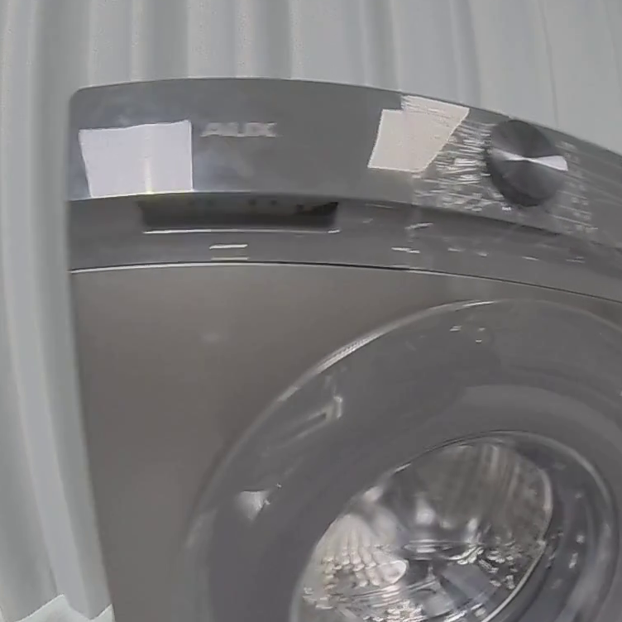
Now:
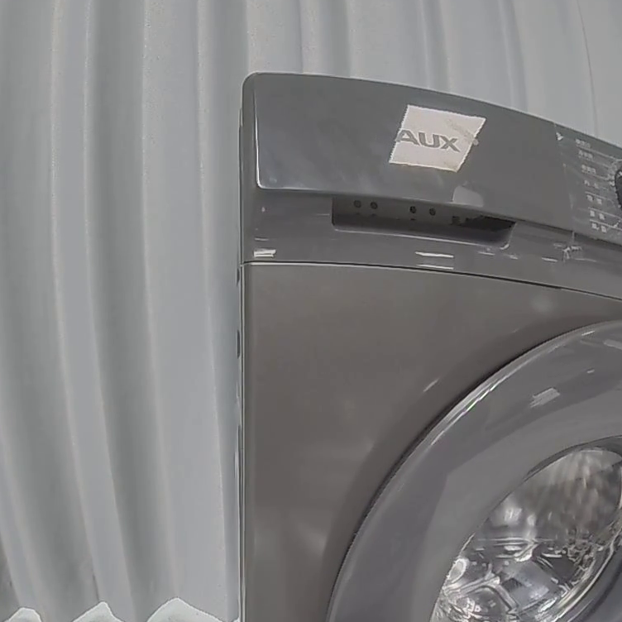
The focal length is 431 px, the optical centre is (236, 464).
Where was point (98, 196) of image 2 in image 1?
[39, 203]
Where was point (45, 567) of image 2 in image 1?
[1, 562]
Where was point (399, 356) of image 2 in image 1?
[222, 351]
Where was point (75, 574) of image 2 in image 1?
[32, 568]
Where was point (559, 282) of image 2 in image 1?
[407, 263]
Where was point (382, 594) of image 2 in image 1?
[223, 591]
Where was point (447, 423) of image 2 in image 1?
[263, 417]
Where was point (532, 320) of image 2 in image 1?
[375, 306]
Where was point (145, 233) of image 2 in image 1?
hidden
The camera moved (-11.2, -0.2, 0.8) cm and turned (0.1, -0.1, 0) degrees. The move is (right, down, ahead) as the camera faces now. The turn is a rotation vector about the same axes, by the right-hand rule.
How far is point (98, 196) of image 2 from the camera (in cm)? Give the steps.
Same point in image 1: (39, 203)
Lens distortion: too large to triangulate
Depth by eye ≈ 65.0 cm
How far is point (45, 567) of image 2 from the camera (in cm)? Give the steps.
Same point in image 1: (1, 562)
Lens distortion: too large to triangulate
Depth by eye ≈ 88.6 cm
